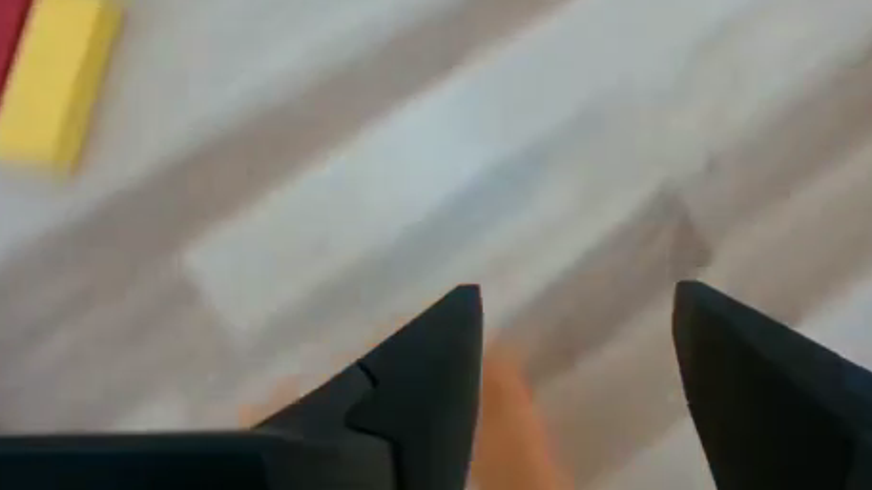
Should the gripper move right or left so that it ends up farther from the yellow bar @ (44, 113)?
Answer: Right
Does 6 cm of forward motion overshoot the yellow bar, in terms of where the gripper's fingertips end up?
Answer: No
